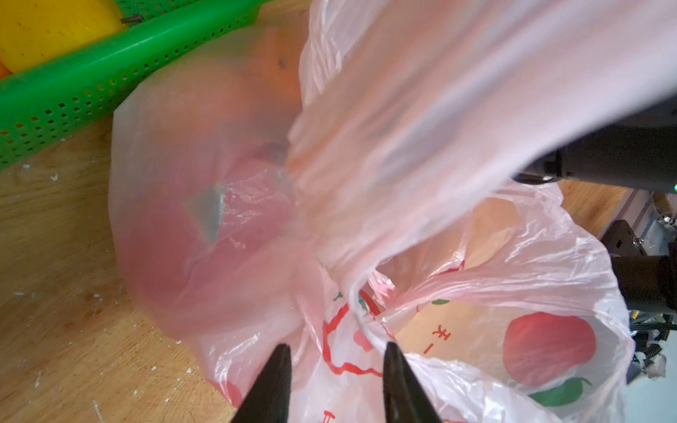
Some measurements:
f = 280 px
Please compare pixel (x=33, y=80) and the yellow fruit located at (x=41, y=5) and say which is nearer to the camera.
Pretty sure it's pixel (x=33, y=80).
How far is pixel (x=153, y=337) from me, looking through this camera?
Maybe 20 cm.
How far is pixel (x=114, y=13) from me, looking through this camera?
About 17 cm.
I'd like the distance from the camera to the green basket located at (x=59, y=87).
Its depth is about 13 cm.
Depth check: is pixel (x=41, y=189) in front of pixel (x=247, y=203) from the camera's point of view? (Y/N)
N.
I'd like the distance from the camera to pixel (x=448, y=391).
15 cm, roughly.
